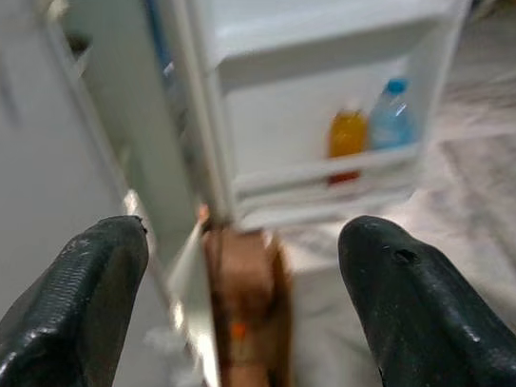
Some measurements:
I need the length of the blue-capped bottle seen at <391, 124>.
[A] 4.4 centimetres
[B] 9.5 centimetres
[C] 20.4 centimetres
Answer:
B
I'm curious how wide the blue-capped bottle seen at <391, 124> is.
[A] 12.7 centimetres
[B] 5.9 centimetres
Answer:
B
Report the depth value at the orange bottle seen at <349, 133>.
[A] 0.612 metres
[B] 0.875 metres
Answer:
A
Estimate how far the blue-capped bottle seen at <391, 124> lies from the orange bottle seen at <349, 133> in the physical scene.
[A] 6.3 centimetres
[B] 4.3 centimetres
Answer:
A
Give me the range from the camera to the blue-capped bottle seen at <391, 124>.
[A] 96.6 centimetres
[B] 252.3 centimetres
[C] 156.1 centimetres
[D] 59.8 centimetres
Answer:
D
